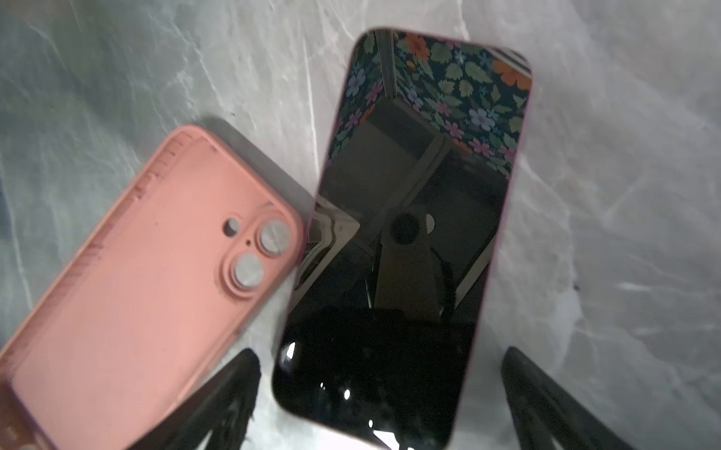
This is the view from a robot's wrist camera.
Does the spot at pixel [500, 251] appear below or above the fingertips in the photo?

above

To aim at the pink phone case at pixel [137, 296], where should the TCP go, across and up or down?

0.105 meters to the left, then 0.008 meters up

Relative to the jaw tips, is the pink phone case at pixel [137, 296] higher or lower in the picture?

higher

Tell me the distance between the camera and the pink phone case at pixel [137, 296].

around 0.112 meters

